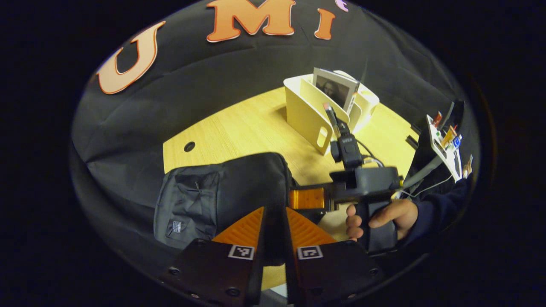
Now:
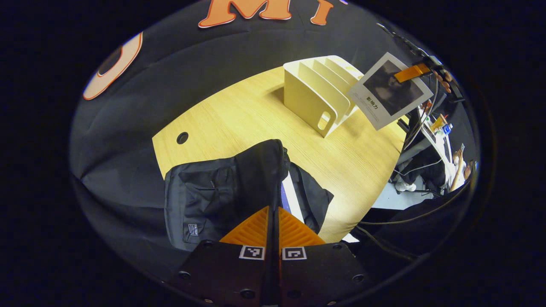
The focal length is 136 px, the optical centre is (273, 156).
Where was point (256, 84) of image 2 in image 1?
[263, 102]
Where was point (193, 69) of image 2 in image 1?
[205, 82]
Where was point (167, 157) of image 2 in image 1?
[173, 162]
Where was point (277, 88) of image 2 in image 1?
[282, 106]
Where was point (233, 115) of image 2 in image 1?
[238, 130]
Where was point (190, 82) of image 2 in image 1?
[202, 94]
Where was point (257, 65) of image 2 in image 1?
[265, 85]
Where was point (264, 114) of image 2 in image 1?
[267, 131]
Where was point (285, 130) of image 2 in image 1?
[284, 146]
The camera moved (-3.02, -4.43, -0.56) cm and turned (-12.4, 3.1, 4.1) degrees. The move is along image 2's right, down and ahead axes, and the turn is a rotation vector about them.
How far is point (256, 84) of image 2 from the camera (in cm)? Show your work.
Match in image 1: (263, 102)
Lens distortion: too large to triangulate
Depth by eye ≈ 59.1 cm
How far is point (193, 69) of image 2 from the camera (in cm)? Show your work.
Match in image 1: (205, 82)
Lens distortion: too large to triangulate
Depth by eye ≈ 35.4 cm
